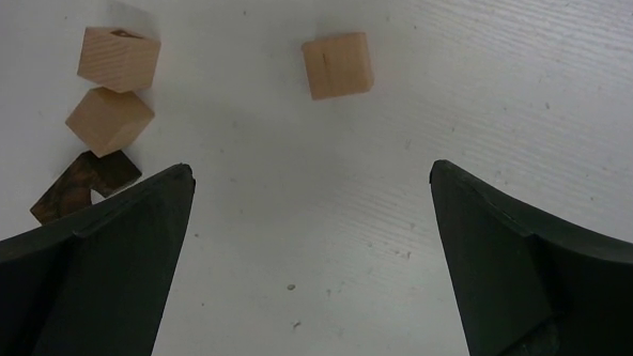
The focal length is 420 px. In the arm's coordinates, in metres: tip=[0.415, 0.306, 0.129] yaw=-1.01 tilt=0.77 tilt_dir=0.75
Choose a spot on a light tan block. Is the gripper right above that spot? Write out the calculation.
Light tan block: at (118, 60)
Where the gripper would land: (348, 128)
Offset right in the image ≈ -0.123 m
Offset up in the image ≈ 0.042 m
Image right, in the arm's axes = (cos(yaw), sin(yaw)) = (cos(-1.01), sin(-1.01)) = (0.532, -0.847)
Image up, in the arm's axes = (-sin(yaw), cos(yaw)) = (0.847, 0.532)
Move = offset right × image right + offset up × image up = -0.123 × (0.532, -0.847) + 0.042 × (0.847, 0.532) = (-0.030, 0.127) m
Goal = tip + move = (0.415, 0.306) + (-0.030, 0.127) = (0.385, 0.433) m
Length of the move = √((-0.030)² + 0.127²) = 0.130 m
Lined up (within 0.02 m)? 0.130 ≥ 0.02, so no
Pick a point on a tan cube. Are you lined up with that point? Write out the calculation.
Tan cube: at (108, 119)
Where the gripper would land: (348, 128)
Offset right in the image ≈ -0.134 m
Offset up in the image ≈ 0.009 m
Image right, in the arm's axes = (cos(yaw), sin(yaw)) = (cos(-1.01), sin(-1.01)) = (0.532, -0.847)
Image up, in the arm's axes = (-sin(yaw), cos(yaw)) = (0.847, 0.532)
Move = offset right × image right + offset up × image up = -0.134 × (0.532, -0.847) + 0.009 × (0.847, 0.532) = (-0.064, 0.118) m
Goal = tip + move = (0.415, 0.306) + (-0.064, 0.118) = (0.351, 0.424) m
Length of the move = √((-0.064)² + 0.118²) = 0.134 m
Lined up (within 0.02 m)? 0.134 ≥ 0.02, so no
